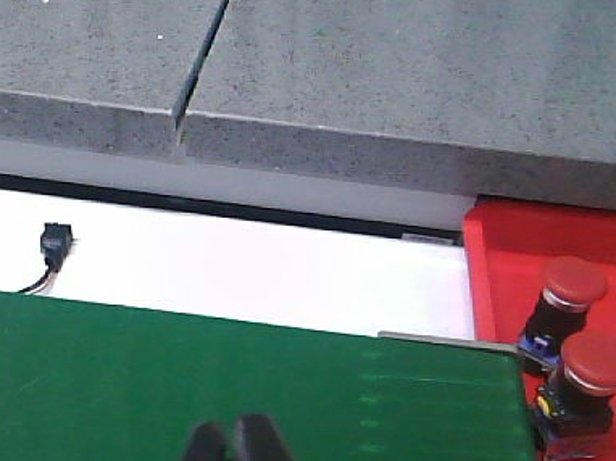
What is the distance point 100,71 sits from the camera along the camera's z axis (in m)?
0.58

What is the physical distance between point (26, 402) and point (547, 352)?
30.8 centimetres

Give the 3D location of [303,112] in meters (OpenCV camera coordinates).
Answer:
(-0.003, -0.083, 0.563)

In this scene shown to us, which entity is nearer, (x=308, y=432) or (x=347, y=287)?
(x=308, y=432)

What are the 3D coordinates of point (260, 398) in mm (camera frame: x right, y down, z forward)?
(-24, 86, 397)

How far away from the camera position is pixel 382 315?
55.1 cm

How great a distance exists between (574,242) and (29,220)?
0.41 meters

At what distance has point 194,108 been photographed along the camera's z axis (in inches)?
21.86

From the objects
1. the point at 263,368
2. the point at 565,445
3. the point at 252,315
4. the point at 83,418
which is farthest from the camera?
the point at 252,315

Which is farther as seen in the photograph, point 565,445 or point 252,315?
point 252,315

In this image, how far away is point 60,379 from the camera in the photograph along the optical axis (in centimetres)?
39.3

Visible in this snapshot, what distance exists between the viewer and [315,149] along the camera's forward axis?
1.840 feet

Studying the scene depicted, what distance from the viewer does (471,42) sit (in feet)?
2.18

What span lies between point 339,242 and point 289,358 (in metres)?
0.20

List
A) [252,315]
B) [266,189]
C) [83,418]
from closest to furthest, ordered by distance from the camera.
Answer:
[83,418], [252,315], [266,189]

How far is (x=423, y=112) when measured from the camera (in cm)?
57.5

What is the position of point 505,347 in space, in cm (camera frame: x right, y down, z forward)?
(10.6, 6.4, 43.8)

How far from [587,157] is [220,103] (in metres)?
0.25

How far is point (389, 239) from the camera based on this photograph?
0.61m

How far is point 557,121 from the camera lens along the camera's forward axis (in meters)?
0.58

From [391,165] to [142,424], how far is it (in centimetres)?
27.1

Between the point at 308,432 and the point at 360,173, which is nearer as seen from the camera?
the point at 308,432

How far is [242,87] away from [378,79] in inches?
4.07
